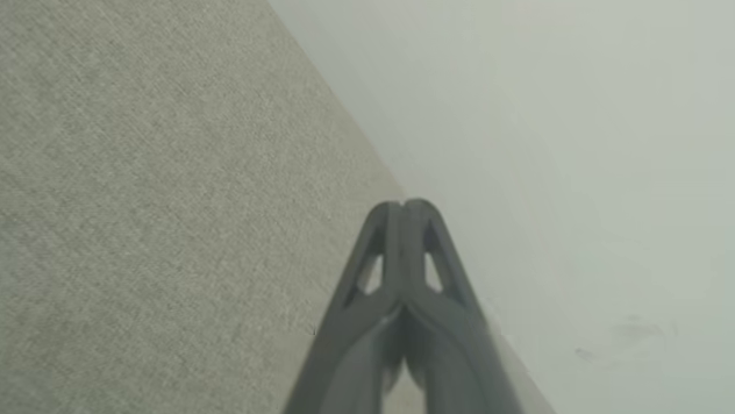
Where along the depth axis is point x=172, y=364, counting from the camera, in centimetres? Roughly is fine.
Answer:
Around 20 centimetres.
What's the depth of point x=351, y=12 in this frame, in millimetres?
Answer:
The depth is 581 millimetres.
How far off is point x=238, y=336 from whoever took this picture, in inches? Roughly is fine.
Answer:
It's about 9 inches away.
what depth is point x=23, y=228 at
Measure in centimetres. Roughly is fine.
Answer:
Close to 17 centimetres.
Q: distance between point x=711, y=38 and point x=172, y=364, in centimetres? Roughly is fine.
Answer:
About 59 centimetres apart.
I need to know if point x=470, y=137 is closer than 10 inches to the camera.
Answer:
no
